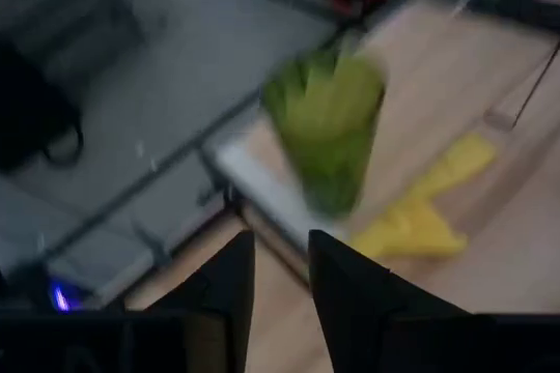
Operator: Would you say the green tumbler @ (x=324, y=93) is less than 10 centimeters from the gripper's fingertips? True or false?
Robot: False
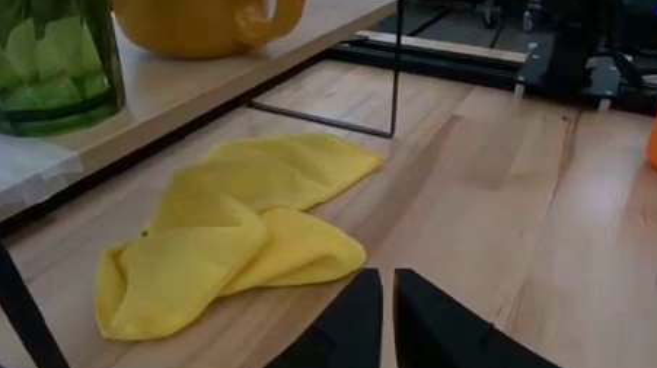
Operator: Would you say the green tumbler @ (x=9, y=0) is less than 10 centimeters from the gripper's fingertips? True or false?
Robot: False
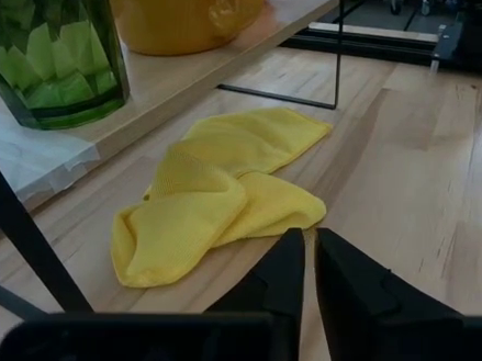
Operator: Would you say the green tumbler @ (x=36, y=31) is less than 8 centimeters from the gripper's fingertips? True or false?
Robot: False
